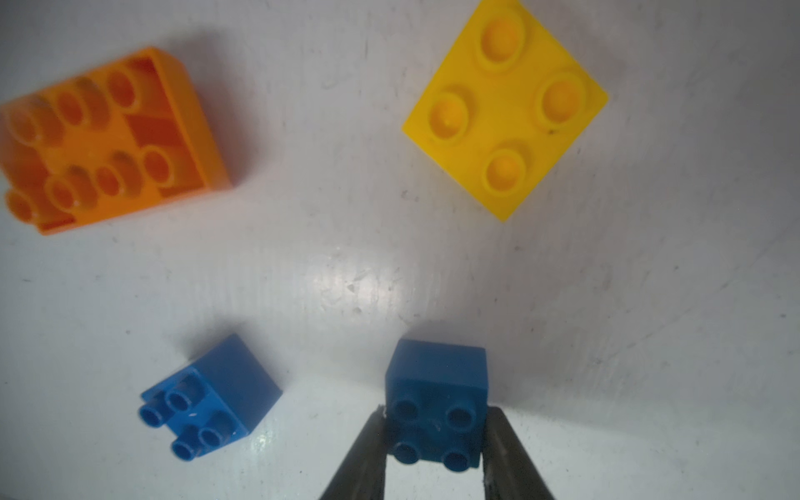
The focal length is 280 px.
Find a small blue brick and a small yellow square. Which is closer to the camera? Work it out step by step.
Small blue brick: pixel (435, 398), depth ≈ 8.1 cm
Small yellow square: pixel (504, 108), depth ≈ 6.1 cm
Comparison: 6.1 < 8.1
Answer: small yellow square
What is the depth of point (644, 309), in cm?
8.2
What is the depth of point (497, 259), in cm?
8.4
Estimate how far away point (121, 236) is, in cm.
9.9
